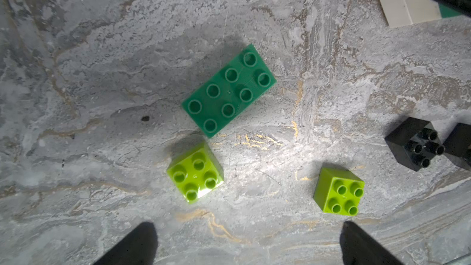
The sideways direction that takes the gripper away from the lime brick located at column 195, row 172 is right.
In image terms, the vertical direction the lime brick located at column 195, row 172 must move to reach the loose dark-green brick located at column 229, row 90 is up.
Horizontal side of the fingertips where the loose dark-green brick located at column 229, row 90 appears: left
